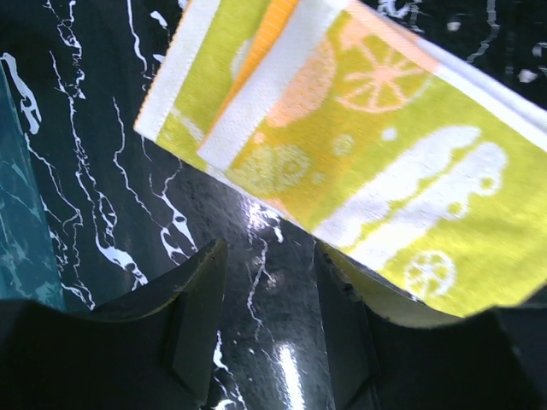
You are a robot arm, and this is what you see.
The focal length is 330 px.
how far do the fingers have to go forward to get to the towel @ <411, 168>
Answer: 5.9 cm
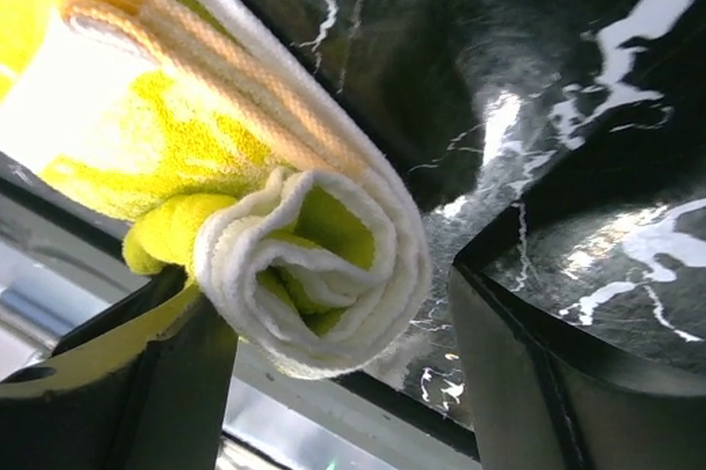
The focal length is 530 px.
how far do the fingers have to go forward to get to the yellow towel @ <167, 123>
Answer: 1.5 cm
